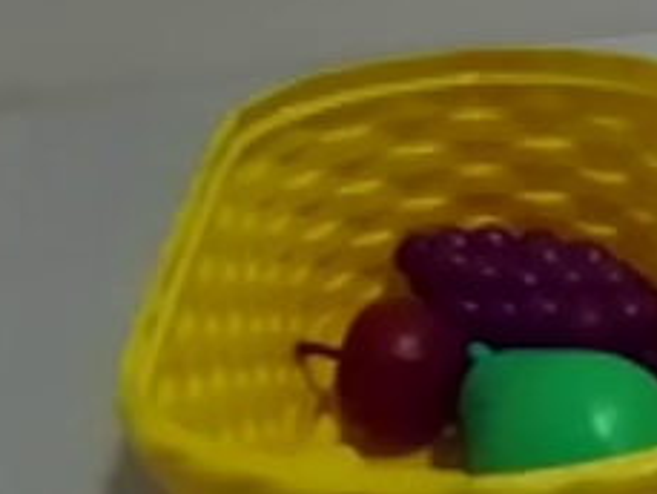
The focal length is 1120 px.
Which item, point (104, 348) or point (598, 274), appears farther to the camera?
point (104, 348)

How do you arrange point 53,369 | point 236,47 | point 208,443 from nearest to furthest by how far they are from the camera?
point 208,443 → point 53,369 → point 236,47

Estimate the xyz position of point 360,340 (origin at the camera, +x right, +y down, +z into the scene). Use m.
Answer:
(0.011, 0.033, 0.390)

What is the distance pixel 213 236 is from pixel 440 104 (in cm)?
11.2

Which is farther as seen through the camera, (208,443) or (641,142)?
(641,142)

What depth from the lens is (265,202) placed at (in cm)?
41.2

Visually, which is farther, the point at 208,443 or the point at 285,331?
the point at 285,331

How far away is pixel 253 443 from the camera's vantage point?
1.216 ft

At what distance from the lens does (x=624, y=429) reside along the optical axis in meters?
0.325

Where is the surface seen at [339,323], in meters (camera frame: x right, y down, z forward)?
(0.005, 0.030, 0.441)

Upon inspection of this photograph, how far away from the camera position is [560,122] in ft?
1.392

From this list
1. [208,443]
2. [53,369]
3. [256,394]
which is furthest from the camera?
[53,369]

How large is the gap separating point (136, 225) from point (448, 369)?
10.08 inches

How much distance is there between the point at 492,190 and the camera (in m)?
0.444

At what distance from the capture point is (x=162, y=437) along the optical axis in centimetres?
25.7

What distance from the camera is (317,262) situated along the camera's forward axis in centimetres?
43.4

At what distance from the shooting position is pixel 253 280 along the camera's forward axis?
0.396 m

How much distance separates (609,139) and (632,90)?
0.023 meters

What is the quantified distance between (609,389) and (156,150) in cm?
39.0

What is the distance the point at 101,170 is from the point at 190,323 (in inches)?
13.06

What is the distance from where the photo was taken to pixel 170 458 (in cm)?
25.4

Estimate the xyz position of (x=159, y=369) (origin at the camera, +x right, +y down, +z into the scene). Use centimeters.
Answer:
(-4.7, 3.4, 30.7)

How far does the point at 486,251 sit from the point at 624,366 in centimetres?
8.3
